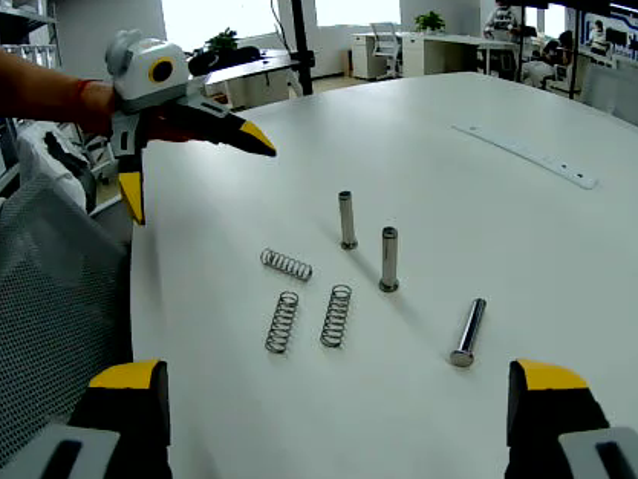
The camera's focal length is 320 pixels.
what is distance of the surface at (225, 452) to the camera
Use mm. A rough figure will do.
169 mm.
what is distance of the surface at (338, 117) to the camera
Use mm. A rough figure will do.
654 mm.
what is distance of the surface at (178, 179) to the camera
Use mm. A rough figure will do.
499 mm.
what is distance of the surface at (285, 392) to the camera
Use mm. A rough figure will do.
202 mm.
